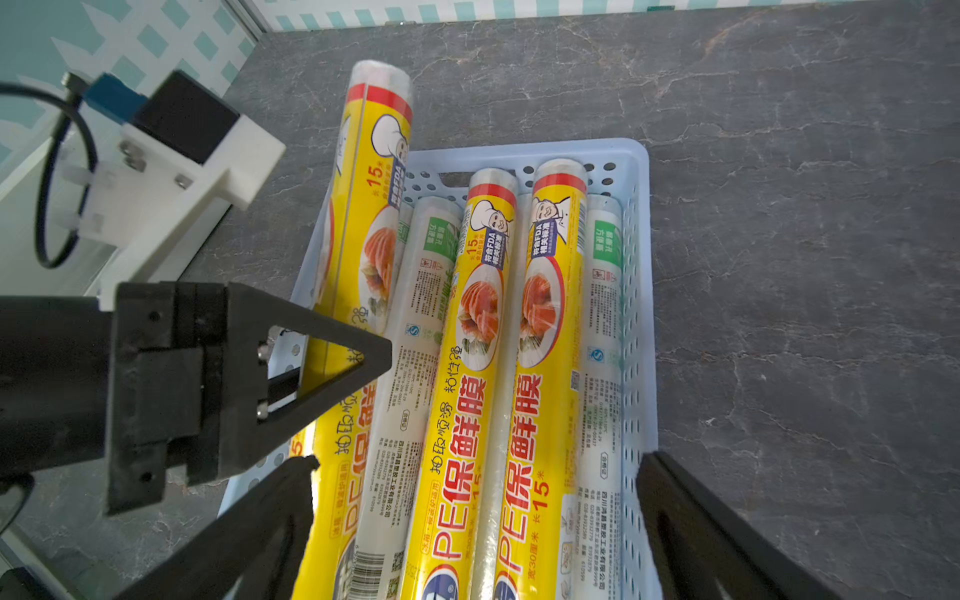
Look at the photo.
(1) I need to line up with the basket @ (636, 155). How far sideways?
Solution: Right by 11.1 cm.
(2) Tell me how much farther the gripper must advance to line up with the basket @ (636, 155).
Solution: 18.5 cm.
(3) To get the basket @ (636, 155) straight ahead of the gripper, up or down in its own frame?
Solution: Up.
